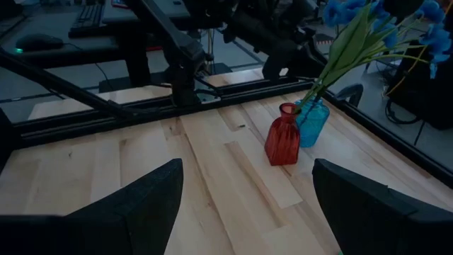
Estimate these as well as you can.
Input: If the two objects were actually the same size, which would look bigger in the image, the blue blossom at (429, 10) or the blue vase at (310, 127)?
Output: the blue blossom
Input: Along the camera's left-right direction, which way would the red vase at (284, 135) have to move to get farther from the blue blossom: left or right?
Output: left
Input: If the red vase at (284, 135) stays put and the blue blossom is nudged sideways toward it, is the blue blossom nudged right or left?
Output: left
Input: If the blue vase at (310, 127) were pushed to the left in the image, would it end up nearer the photo's centre?
Output: yes
Input: A laser rangefinder at the camera fires one pulse that strikes both the red vase at (284, 135) and the blue blossom. Does the reflection off the red vase at (284, 135) come back later?
Output: yes
